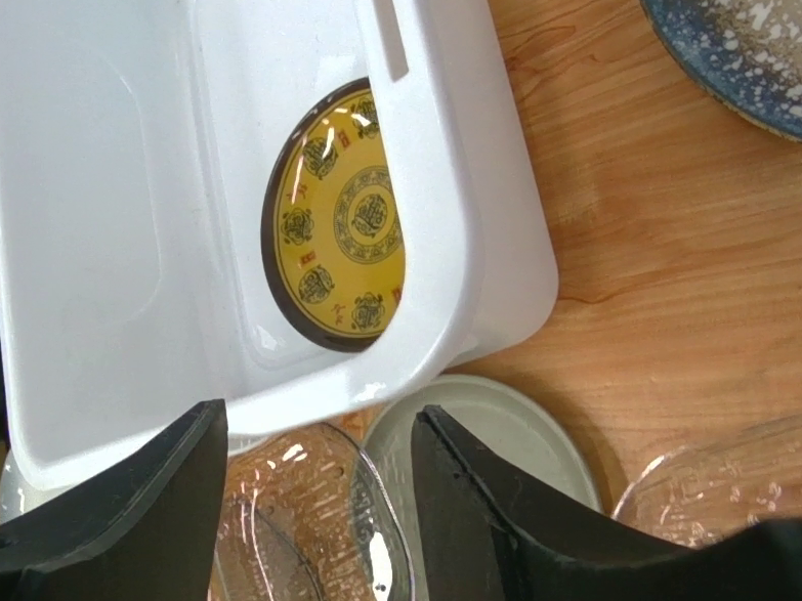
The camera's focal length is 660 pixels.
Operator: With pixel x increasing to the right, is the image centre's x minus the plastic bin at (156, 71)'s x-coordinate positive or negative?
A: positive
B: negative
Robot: A: positive
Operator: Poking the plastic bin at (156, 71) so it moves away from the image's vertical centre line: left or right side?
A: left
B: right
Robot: B: right
